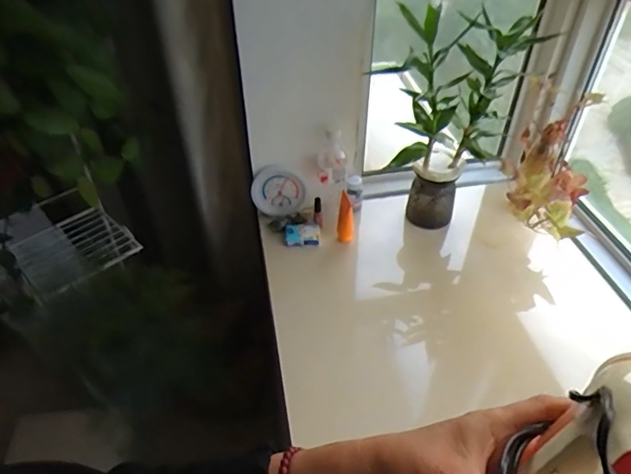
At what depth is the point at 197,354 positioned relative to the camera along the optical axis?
46.40 inches

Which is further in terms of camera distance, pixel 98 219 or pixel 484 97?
pixel 98 219

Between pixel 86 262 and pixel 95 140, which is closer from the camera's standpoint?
pixel 95 140

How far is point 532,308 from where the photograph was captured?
1127mm

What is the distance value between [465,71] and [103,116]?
2.256ft

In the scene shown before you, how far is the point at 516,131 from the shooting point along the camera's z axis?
1.15 m

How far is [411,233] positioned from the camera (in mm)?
1169

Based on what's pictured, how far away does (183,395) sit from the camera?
49.37 inches

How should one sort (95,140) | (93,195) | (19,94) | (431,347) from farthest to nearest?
(431,347) → (93,195) → (95,140) → (19,94)

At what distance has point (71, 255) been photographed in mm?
1152

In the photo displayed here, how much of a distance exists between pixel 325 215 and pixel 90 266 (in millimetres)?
566

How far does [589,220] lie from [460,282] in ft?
1.48

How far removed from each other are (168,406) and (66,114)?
0.76 metres

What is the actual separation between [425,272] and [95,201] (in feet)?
2.69

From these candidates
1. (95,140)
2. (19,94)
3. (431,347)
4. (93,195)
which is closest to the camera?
(19,94)

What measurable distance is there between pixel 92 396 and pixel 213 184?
2.134 feet

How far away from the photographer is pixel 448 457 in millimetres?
292

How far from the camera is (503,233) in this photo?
124.1cm

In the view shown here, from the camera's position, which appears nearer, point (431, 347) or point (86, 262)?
point (86, 262)

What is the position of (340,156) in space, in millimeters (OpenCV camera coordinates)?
(53, -167, 1019)

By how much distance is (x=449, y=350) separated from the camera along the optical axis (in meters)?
1.33

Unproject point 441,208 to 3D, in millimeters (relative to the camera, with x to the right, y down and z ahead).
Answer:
(278, -64, 1076)

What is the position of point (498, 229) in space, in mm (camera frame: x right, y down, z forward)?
(473, -19, 1258)
